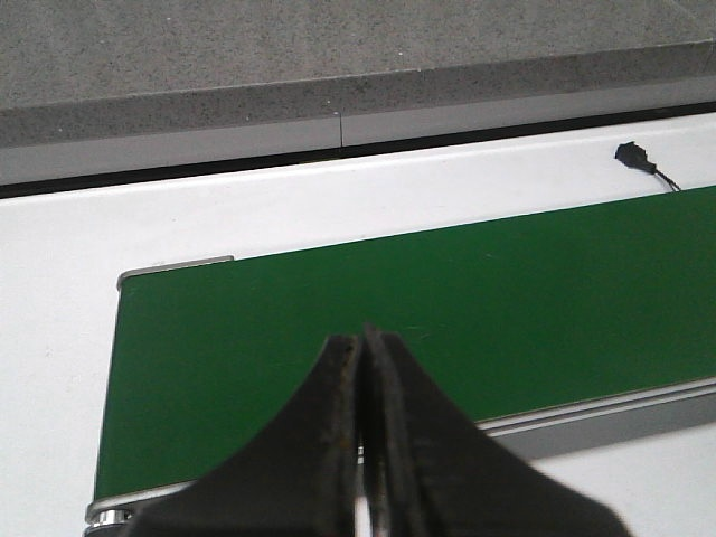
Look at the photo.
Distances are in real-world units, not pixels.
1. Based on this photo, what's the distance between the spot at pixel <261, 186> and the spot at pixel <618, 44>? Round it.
About 38 cm.
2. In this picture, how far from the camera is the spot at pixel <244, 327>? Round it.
About 35 cm.
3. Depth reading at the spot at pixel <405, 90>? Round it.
About 53 cm.
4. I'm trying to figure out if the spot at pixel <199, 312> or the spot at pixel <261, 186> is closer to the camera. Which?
The spot at pixel <199, 312>.
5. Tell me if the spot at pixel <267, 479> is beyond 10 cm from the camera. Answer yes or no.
No.
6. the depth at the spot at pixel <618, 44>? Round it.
About 54 cm.
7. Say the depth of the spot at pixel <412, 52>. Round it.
About 54 cm.
